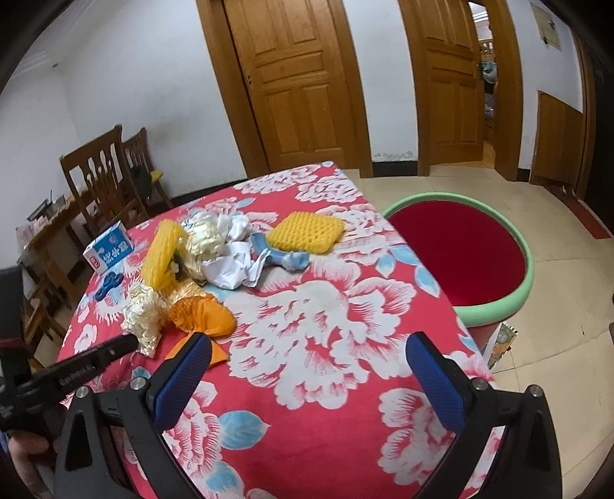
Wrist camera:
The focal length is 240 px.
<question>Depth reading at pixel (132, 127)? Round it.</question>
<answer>144 centimeters.</answer>
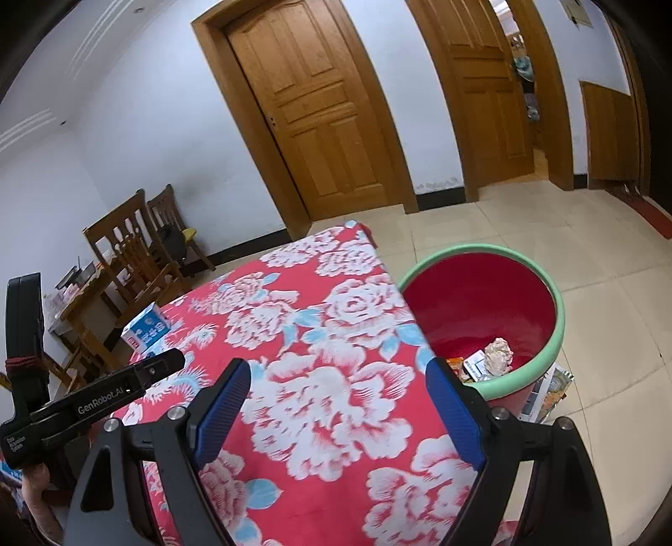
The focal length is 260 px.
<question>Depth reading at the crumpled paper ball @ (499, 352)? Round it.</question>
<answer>40 centimeters.</answer>
